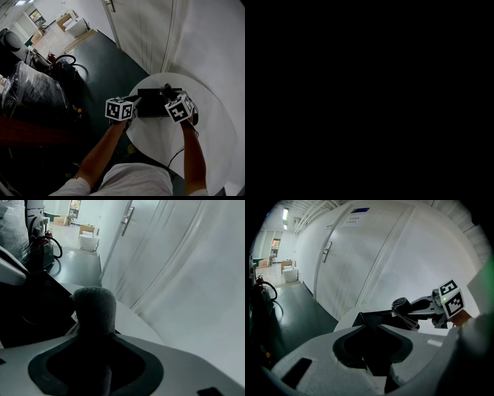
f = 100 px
- Camera-to-point at (163, 263) range? A rough figure will do.
- 0.46 meters
- Checking: how far is the point at (103, 263) from the cloth seen at (95, 309)? A rough figure will do.
- 1.86 meters
- Give me the depth of the cloth seen at (95, 309). A rough figure will do.
- 0.09 meters
- how far away is the point at (176, 312) from the point at (148, 291)
A rough figure will do.
- 0.20 meters
- Find the distance between the point at (163, 263) and the point at (179, 243). A rough figure will do.
- 0.12 meters
